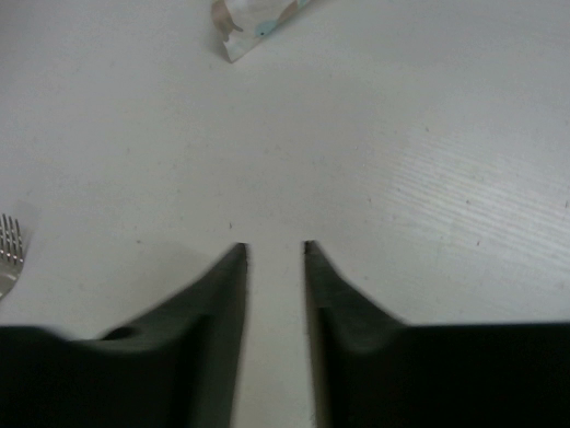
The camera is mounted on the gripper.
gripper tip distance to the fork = 0.289 m
